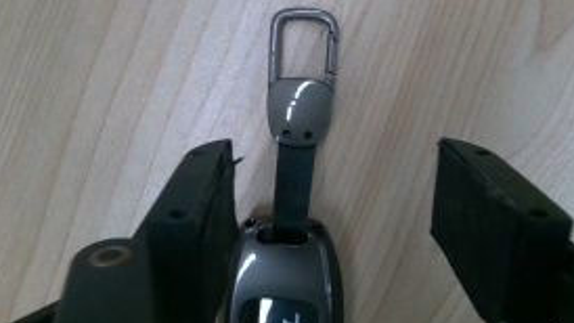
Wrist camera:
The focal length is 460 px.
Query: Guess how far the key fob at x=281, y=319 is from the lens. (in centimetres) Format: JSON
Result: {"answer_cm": 14}
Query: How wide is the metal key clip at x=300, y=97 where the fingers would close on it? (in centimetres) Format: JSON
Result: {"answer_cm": 2}
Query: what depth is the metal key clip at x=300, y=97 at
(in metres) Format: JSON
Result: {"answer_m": 0.14}
